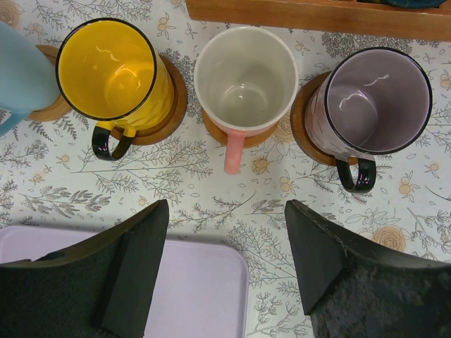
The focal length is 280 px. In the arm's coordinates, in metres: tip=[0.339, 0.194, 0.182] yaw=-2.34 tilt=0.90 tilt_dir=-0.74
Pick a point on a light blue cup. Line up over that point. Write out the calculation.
Light blue cup: at (29, 87)
Going straight down, the gripper lands at: (234, 191)
Offset right in the picture ≈ -0.200 m
Offset up in the picture ≈ 0.106 m
Picture right, in the arm's axes = (cos(yaw), sin(yaw)) = (cos(-2.34), sin(-2.34)) = (-0.696, -0.718)
Picture up, in the arm's axes = (-sin(yaw), cos(yaw)) = (0.718, -0.696)
Move = offset right × picture right + offset up × picture up = -0.200 × (-0.696, -0.718) + 0.106 × (0.718, -0.696) = (0.215, 0.070) m
Goal = tip + move = (0.339, 0.194) + (0.215, 0.070) = (0.554, 0.264) m
Distance to move = √(0.215² + 0.070²) = 0.226 m
Lined up to begin with (within 0.02 m)? 0.226 ≥ 0.02, so no
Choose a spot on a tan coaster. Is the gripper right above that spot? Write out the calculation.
Tan coaster: at (52, 113)
Going straight down, the gripper lands at: (234, 191)
Offset right in the picture ≈ -0.215 m
Offset up in the picture ≈ 0.094 m
Picture right, in the arm's axes = (cos(yaw), sin(yaw)) = (cos(-2.34), sin(-2.34)) = (-0.696, -0.718)
Picture up, in the arm's axes = (-sin(yaw), cos(yaw)) = (0.718, -0.696)
Move = offset right × picture right + offset up × picture up = -0.215 × (-0.696, -0.718) + 0.094 × (0.718, -0.696) = (0.217, 0.089) m
Goal = tip + move = (0.339, 0.194) + (0.217, 0.089) = (0.556, 0.283) m
Distance to move = √(0.217² + 0.089²) = 0.235 m
Lined up (within 0.02 m)? 0.235 ≥ 0.02, so no
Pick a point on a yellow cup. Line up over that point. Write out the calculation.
Yellow cup: at (113, 79)
Going straight down, the gripper lands at: (234, 191)
Offset right in the picture ≈ -0.134 m
Offset up in the picture ≈ 0.127 m
Picture right, in the arm's axes = (cos(yaw), sin(yaw)) = (cos(-2.34), sin(-2.34)) = (-0.696, -0.718)
Picture up, in the arm's axes = (-sin(yaw), cos(yaw)) = (0.718, -0.696)
Move = offset right × picture right + offset up × picture up = -0.134 × (-0.696, -0.718) + 0.127 × (0.718, -0.696) = (0.184, 0.008) m
Goal = tip + move = (0.339, 0.194) + (0.184, 0.008) = (0.523, 0.202) m
Distance to move = √(0.184² + 0.008²) = 0.184 m
Lined up to begin with (within 0.02 m)? 0.184 ≥ 0.02, so no
